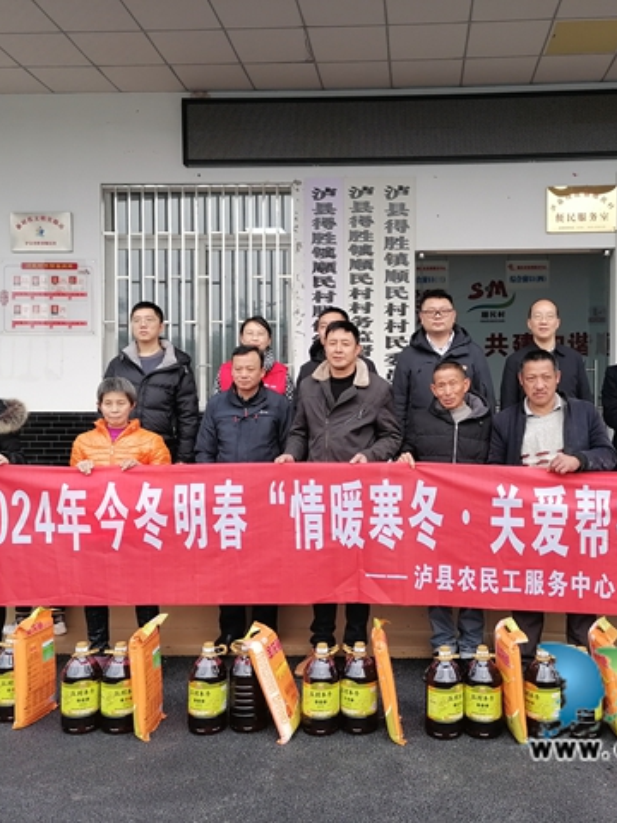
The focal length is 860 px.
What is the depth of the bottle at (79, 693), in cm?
344.0
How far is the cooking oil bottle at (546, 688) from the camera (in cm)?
341.0
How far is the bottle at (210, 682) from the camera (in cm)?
343.0
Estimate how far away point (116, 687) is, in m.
3.365
